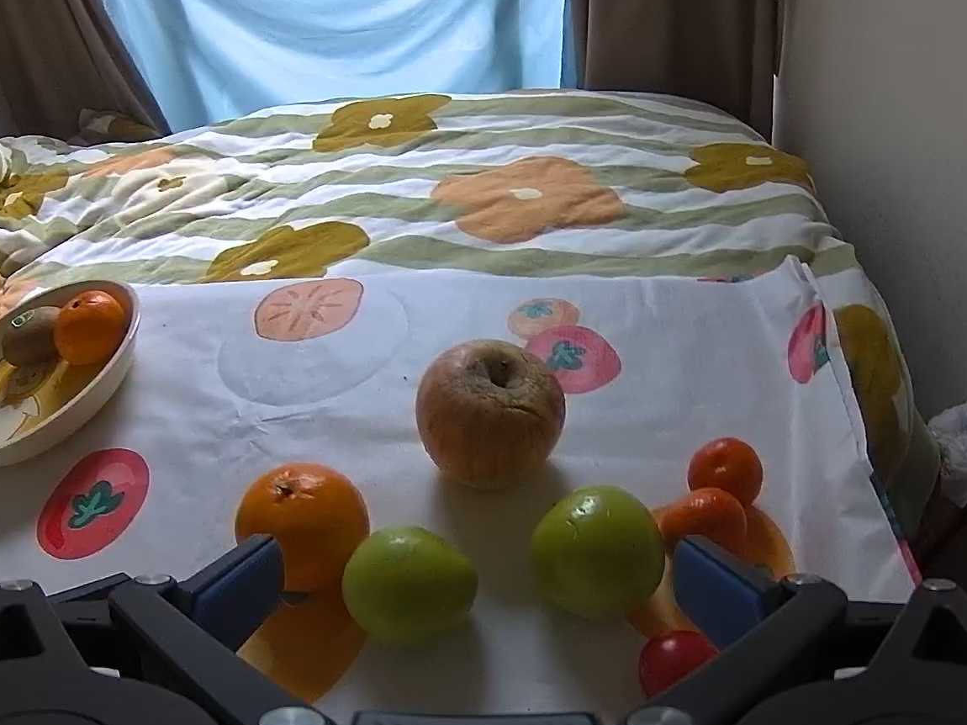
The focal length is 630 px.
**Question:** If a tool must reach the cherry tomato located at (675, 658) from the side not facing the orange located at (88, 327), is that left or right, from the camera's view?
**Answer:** right

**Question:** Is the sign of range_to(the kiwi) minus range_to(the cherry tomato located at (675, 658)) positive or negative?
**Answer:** positive

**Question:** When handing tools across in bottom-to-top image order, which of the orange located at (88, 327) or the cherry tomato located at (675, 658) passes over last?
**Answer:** the orange

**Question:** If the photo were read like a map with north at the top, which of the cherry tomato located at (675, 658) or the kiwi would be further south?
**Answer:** the cherry tomato

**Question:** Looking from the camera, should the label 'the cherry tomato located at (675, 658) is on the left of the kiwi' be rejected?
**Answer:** yes

